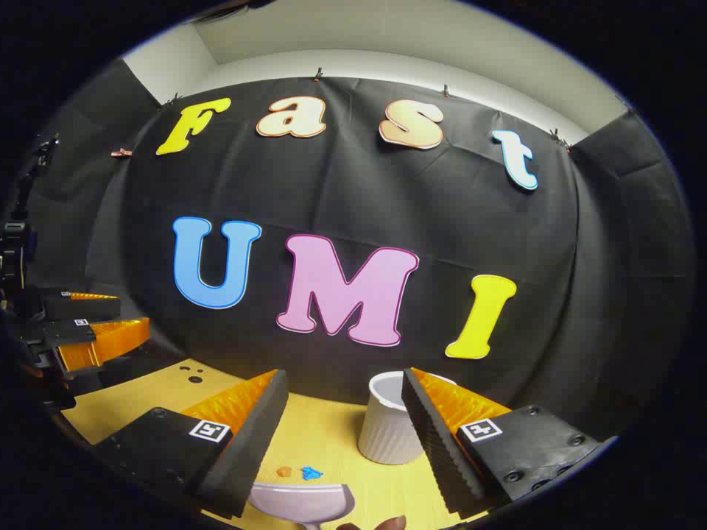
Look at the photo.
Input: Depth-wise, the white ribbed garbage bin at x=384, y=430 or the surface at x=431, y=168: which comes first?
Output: The white ribbed garbage bin at x=384, y=430.
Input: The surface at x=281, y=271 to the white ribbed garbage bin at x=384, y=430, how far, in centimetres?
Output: 52.0 centimetres.
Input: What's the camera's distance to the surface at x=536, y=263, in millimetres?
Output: 601 millimetres.
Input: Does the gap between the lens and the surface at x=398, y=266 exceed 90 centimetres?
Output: No.
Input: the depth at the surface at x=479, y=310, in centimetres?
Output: 61.0 centimetres.
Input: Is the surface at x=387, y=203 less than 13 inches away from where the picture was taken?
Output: No.
